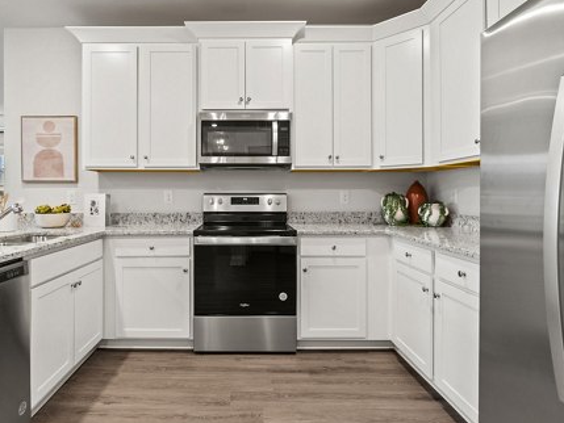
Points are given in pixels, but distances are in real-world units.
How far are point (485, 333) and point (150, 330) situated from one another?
7.26 ft

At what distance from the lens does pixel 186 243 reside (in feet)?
8.91

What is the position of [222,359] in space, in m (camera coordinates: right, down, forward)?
(-0.43, 1.05, 2.66)

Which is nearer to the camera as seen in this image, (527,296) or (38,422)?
(527,296)

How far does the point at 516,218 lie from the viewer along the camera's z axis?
3.82 feet

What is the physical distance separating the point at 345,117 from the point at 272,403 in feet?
6.81

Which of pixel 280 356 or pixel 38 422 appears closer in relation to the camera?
pixel 38 422

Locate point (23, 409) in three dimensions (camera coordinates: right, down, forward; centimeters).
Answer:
(-120, 91, 164)

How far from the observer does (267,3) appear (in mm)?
2842

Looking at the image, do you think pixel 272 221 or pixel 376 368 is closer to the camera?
pixel 376 368

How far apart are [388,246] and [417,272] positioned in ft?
1.42

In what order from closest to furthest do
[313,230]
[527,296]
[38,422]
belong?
[527,296] → [38,422] → [313,230]

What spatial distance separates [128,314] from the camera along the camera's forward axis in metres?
2.70

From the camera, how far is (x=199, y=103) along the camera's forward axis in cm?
286

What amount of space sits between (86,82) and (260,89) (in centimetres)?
138

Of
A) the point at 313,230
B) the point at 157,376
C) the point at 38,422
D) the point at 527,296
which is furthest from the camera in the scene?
the point at 313,230

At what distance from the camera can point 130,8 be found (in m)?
2.82

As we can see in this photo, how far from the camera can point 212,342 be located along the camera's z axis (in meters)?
2.72

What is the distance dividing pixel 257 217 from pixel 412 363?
1.55m

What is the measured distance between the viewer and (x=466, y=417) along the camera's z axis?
1.94 metres

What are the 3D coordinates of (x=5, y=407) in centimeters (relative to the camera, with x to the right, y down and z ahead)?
(-119, 84, 152)

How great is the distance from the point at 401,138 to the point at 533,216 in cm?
184

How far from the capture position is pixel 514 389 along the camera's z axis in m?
1.21
